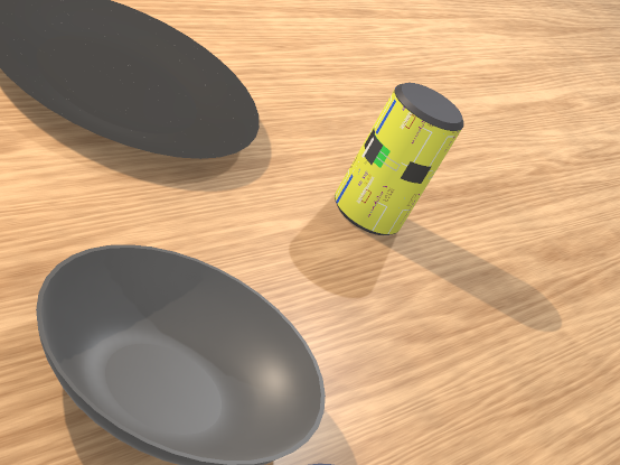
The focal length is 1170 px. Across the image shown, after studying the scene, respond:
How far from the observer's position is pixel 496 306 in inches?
40.00

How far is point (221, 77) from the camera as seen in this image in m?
1.092

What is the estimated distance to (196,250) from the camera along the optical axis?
0.874m

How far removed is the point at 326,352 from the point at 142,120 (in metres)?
0.275

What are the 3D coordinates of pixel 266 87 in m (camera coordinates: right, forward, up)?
(-0.043, 1.159, 0.143)

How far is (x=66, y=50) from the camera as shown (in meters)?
1.022

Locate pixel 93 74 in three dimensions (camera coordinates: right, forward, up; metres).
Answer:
(-0.187, 1.010, 0.136)

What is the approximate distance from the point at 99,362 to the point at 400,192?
360 millimetres

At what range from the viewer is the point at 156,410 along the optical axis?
70.9 cm

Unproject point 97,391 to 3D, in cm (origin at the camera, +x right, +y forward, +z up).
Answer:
(-12.7, 69.9, -9.5)

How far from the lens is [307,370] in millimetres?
757

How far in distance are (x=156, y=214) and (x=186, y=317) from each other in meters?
0.132

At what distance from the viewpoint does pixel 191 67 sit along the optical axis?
109.2 cm

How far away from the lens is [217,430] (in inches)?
28.32

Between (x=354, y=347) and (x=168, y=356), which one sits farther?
(x=354, y=347)

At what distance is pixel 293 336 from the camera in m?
0.774

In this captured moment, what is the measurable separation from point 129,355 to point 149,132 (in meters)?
0.286

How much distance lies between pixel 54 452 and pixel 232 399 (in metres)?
0.136

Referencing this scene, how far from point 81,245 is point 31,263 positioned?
1.91 inches
